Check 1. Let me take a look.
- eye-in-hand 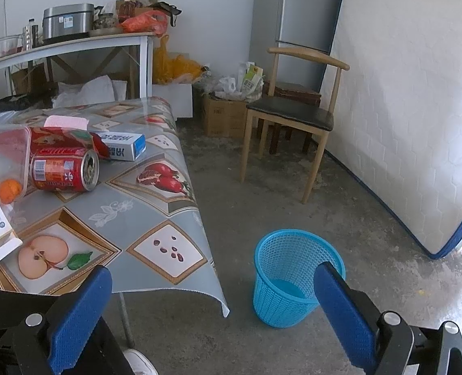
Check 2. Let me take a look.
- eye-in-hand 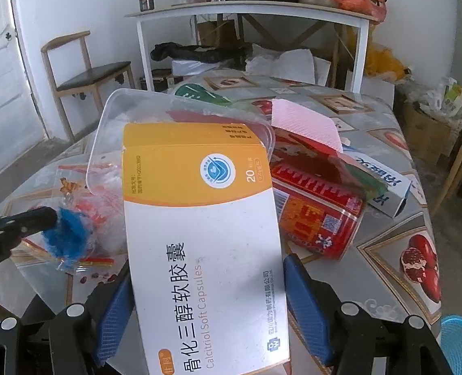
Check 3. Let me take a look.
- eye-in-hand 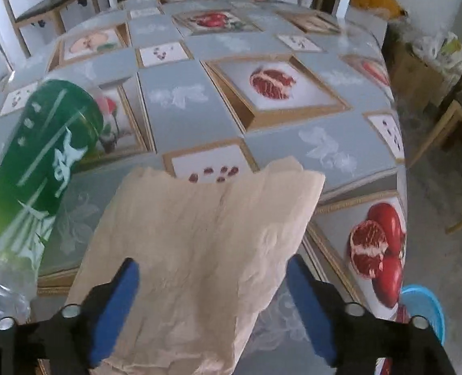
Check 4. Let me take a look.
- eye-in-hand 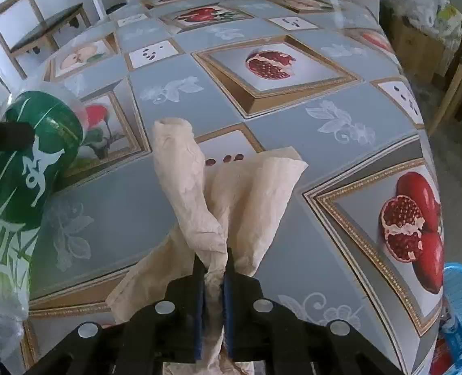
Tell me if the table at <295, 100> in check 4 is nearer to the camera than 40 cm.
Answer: yep
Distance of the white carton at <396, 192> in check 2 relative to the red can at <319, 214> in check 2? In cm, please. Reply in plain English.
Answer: My estimate is 12.3 cm.
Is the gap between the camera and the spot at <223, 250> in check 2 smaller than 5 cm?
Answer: nope
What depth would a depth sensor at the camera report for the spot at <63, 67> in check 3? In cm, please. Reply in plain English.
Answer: The spot at <63, 67> in check 3 sits about 25.6 cm away.
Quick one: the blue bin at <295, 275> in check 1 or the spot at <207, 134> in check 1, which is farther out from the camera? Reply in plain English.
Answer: The spot at <207, 134> in check 1 is further.
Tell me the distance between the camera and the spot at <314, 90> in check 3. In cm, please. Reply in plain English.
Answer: It's roughly 24.9 cm from the lens.
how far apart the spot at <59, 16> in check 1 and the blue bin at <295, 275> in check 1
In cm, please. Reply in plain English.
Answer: Somewhere around 147.5 cm.
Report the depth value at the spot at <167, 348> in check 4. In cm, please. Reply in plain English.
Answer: Roughly 6.0 cm.
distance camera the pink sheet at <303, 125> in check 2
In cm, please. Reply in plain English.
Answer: 27.3 cm.
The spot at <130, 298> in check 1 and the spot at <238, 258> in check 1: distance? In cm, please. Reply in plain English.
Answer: Close to 39.7 cm.
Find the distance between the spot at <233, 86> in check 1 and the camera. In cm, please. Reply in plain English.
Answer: Close to 168.7 cm.
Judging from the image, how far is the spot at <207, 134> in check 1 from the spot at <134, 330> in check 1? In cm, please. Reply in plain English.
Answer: Around 144.5 cm, point to point.
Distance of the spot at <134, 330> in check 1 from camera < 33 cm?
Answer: nope
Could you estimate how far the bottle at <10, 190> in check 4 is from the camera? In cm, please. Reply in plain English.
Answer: 9.8 cm, roughly.
